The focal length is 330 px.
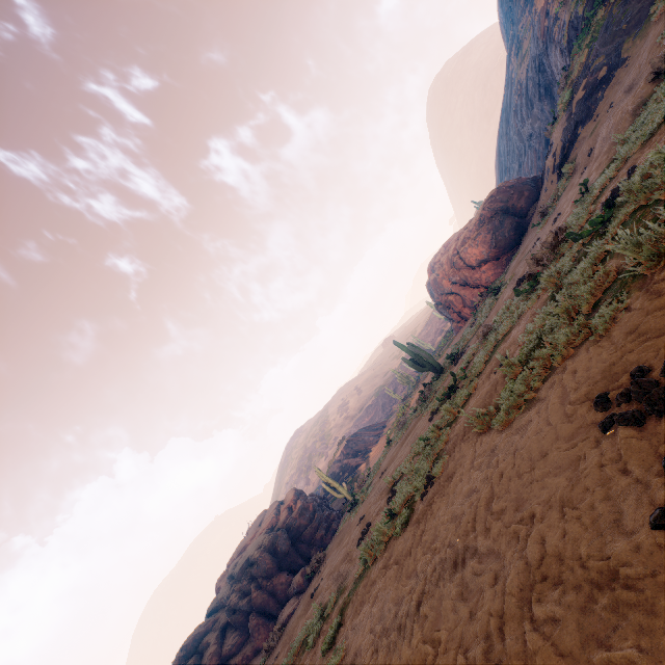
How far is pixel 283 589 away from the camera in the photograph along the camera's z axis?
17.1 meters

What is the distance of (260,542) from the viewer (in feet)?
64.7

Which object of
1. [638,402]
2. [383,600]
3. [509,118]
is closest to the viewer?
[638,402]

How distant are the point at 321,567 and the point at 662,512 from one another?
54.0 ft

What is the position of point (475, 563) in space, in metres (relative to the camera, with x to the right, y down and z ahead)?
(1.36, 2.21, 3.17)

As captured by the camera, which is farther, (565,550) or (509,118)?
(509,118)

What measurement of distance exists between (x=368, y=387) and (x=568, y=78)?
6584 centimetres

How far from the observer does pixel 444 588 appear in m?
3.46

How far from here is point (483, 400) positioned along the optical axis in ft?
21.8

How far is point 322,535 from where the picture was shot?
19500 millimetres

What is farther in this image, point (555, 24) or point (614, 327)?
point (555, 24)

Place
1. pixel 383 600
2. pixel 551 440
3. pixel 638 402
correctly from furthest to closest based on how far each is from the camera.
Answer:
pixel 383 600, pixel 551 440, pixel 638 402

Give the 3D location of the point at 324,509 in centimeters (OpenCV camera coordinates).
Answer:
(-56, 1270, 2383)

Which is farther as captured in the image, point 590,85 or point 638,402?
point 590,85

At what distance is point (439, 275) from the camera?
2525cm

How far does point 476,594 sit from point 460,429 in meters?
4.25

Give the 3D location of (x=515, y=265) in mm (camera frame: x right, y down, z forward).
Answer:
(8661, -3165, 15703)

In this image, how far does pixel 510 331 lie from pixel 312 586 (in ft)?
43.5

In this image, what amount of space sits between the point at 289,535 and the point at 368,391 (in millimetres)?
56617

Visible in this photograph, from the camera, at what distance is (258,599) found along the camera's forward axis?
1717 centimetres

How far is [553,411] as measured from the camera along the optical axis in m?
3.54

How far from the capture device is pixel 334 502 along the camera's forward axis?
32.6 meters

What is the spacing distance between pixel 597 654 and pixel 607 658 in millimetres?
75
